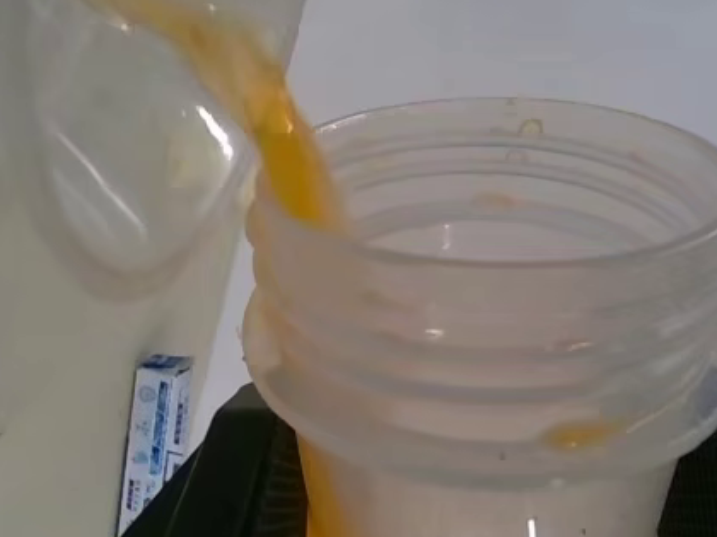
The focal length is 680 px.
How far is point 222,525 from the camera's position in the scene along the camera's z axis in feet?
0.203

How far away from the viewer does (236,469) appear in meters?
0.068

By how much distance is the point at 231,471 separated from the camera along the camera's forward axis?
6.8 centimetres

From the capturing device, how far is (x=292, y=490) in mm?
75

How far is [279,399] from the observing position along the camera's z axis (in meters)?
0.077

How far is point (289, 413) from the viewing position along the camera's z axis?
0.247 ft

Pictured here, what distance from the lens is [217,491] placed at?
66 mm
